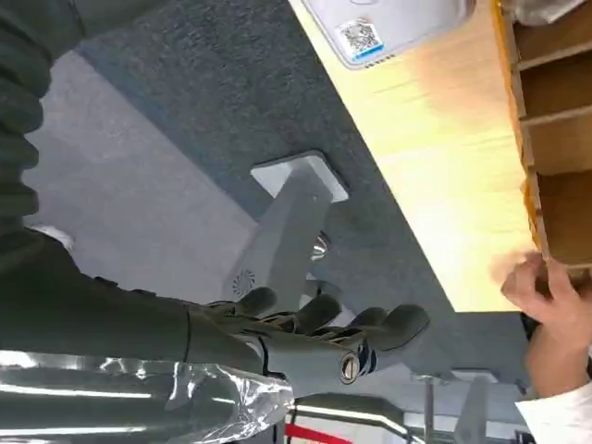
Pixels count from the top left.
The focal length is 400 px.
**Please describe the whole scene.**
A dark robotic hand reaches in from the left, above a grey carpeted floor, with shiny clear plastic near the bottom left. On the right is a pale tabletop with a grey plastic item bearing a QR code sticker and a divided holder. A person's hand is at the lower corner of the holder.

**How do the blue strip at column 369, row 51 and point column 536, row 77 compare, which is closer to the camera?**
point column 536, row 77

**Under 2 meters from the camera, point column 240, row 160? (Y/N)**
Y

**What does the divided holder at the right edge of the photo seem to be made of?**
Wood or wood-like board

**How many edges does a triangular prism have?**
Nine edges

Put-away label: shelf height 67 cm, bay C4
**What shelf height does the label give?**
The label gives a shelf height of 67 cm.

**depth from camera for point column 116, row 97**
about 1.47 meters

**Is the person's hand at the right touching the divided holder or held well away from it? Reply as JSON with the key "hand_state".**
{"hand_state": "touching"}

